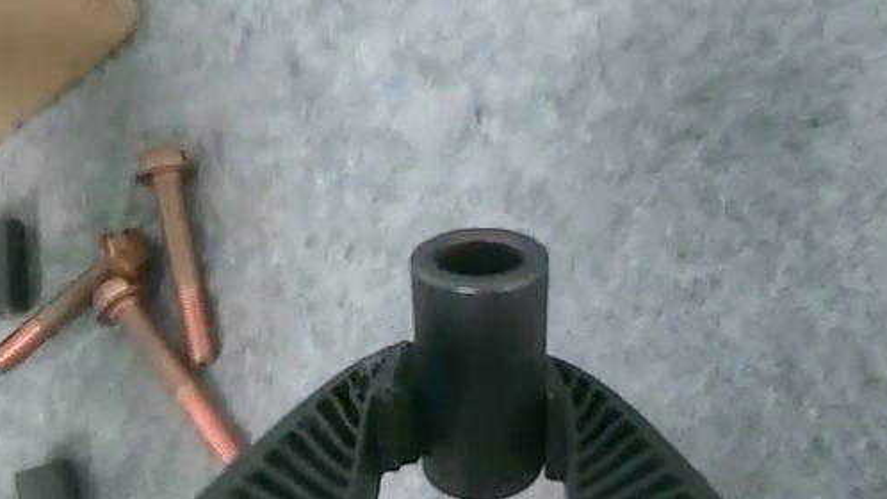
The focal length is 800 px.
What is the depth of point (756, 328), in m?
0.241
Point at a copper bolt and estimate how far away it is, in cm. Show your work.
Pixel: (125, 252)
Edge pixels: (5, 372), (143, 233)
Span in pixels = sqrt((143 - 5)^2 + (372 - 233)^2) = 196 px
True span: about 7.3 cm
Distance = focal length * true span / span in pixels = 800 * 7.3 / 196 = 29.8 cm
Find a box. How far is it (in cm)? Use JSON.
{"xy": [34, 6], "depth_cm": 26.2}
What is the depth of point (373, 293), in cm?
26.8
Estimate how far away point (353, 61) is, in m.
0.281
